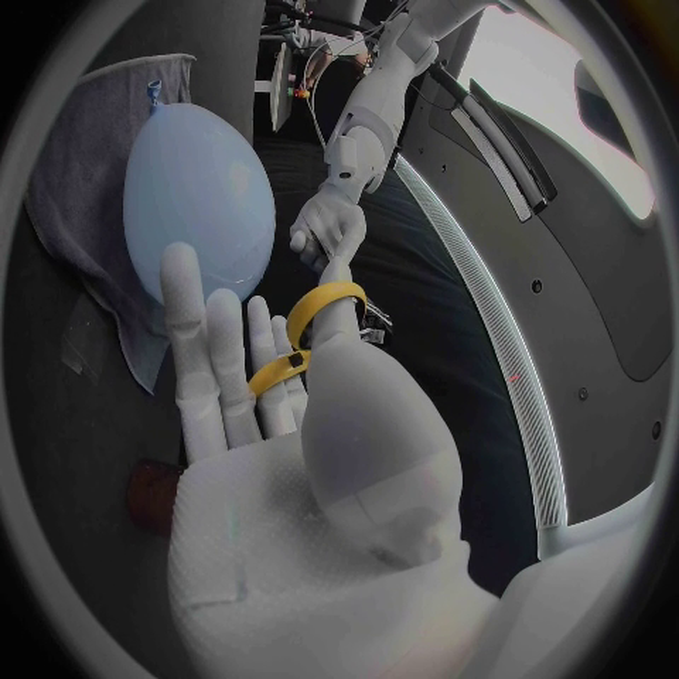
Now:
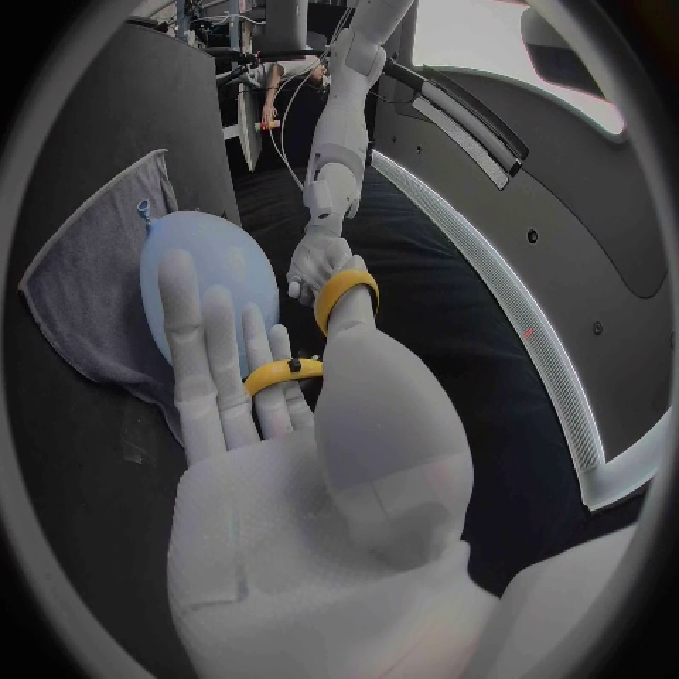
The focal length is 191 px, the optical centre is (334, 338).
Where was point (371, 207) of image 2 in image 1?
[385, 207]
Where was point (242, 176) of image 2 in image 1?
[264, 136]
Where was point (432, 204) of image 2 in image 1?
[445, 224]
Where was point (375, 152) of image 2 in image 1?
[400, 157]
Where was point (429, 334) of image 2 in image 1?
[418, 348]
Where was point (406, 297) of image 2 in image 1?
[403, 305]
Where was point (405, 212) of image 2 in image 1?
[417, 224]
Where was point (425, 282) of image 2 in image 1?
[423, 296]
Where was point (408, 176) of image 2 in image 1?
[427, 190]
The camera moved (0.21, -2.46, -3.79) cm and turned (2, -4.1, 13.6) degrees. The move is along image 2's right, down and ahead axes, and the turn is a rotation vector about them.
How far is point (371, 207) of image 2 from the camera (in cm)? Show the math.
In image 1: (385, 207)
Lens distortion: too large to triangulate
Estimated depth: about 168.9 cm
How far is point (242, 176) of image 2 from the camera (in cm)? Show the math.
In image 1: (264, 136)
Lens distortion: too large to triangulate
Estimated depth: about 208.6 cm
